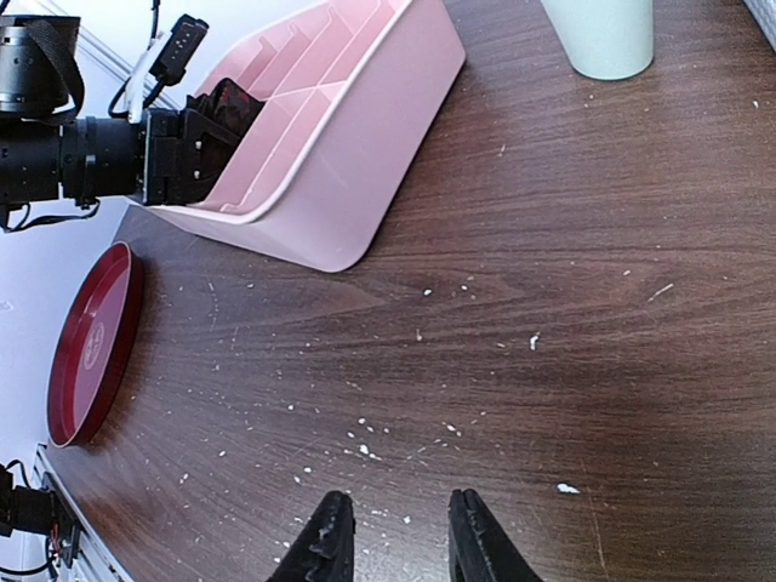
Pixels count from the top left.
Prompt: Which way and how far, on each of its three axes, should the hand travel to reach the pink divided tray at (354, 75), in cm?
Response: Your fingertips get to the pink divided tray if you move the hand 2.3 centimeters left, 11.3 centimeters up and 17.5 centimeters forward.

